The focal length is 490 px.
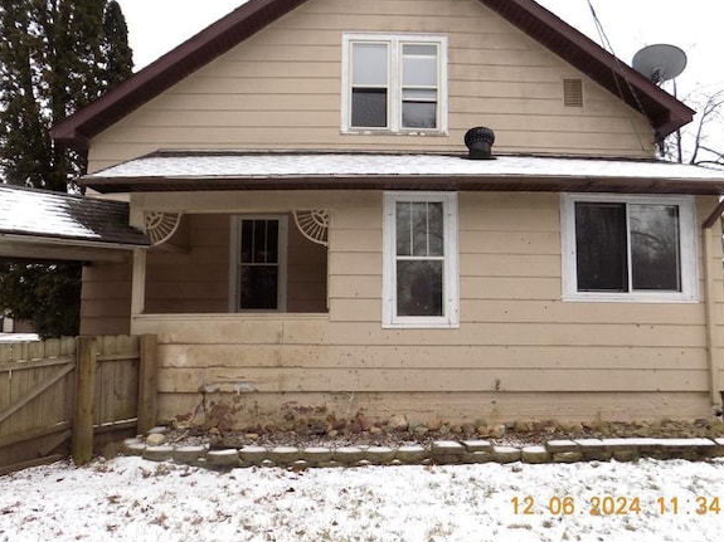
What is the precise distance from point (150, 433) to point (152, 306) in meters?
2.53

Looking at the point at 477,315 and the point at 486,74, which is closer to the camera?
the point at 477,315

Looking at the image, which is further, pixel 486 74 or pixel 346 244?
pixel 486 74

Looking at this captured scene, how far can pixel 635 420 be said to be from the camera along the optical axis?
606 centimetres

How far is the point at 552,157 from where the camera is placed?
6.95 m

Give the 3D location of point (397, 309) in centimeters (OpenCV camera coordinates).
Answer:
(44, 49, 611)

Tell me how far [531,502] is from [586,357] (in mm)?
2585

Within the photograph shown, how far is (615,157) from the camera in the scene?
7.11 metres

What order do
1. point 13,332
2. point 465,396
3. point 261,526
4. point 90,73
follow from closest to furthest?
point 261,526
point 465,396
point 90,73
point 13,332

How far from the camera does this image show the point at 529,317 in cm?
610

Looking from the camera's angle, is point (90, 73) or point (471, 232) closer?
point (471, 232)

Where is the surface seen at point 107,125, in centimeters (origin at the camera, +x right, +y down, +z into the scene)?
(-371, -213, 715)

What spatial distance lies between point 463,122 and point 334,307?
134 inches

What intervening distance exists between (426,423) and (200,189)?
13.0ft

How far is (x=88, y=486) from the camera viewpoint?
4389mm

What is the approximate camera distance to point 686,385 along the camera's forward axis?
6099 millimetres

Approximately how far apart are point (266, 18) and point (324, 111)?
160 cm

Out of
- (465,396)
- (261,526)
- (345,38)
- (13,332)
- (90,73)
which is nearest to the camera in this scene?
(261,526)

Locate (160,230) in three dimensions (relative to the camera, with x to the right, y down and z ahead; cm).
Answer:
(-254, -51, 618)

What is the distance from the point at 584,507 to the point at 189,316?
4.62 meters

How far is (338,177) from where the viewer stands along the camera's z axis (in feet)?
18.4

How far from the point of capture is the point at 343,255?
6.11 metres

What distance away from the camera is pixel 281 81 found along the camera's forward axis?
7.18 metres
